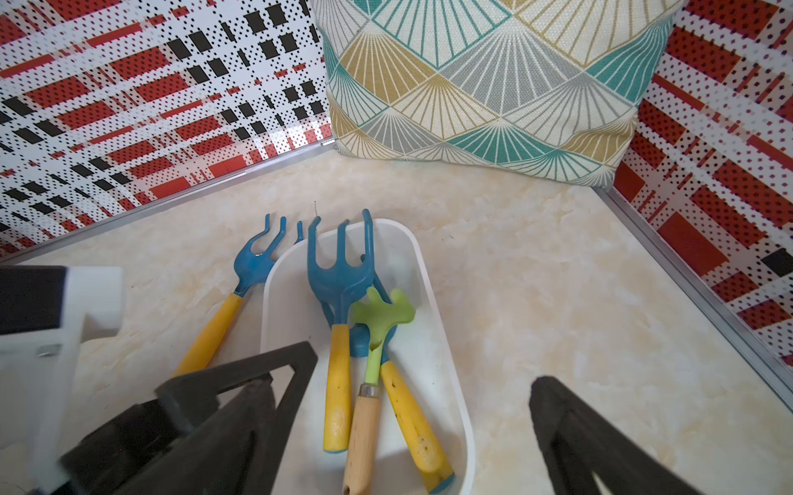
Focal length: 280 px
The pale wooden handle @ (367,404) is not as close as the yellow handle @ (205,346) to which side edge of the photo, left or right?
left
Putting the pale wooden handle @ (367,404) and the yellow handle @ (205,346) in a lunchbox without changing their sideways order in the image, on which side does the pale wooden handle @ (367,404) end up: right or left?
right
